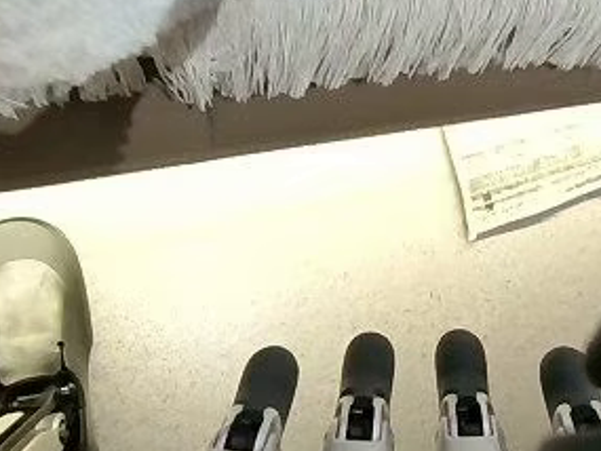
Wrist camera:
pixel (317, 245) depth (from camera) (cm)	53.4
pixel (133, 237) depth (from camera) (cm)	50.4
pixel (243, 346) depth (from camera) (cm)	52.3
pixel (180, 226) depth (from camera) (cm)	51.0
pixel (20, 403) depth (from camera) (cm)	41.7
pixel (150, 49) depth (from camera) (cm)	24.9
